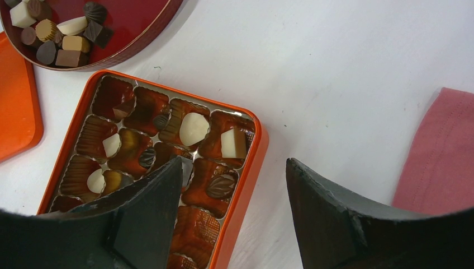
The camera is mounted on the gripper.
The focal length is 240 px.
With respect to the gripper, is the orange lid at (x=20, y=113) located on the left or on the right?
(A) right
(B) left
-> B
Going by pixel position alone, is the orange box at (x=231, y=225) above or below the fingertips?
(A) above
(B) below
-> B
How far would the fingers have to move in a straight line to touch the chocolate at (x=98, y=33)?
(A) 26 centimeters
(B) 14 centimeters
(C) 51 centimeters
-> A
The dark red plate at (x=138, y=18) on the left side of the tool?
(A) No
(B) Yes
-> B
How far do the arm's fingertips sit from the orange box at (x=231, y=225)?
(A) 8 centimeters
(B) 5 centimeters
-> A
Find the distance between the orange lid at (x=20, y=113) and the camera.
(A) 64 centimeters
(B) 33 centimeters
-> B
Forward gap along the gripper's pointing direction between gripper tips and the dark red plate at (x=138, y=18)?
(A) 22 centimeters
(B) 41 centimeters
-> A
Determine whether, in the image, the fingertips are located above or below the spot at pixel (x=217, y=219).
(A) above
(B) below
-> A
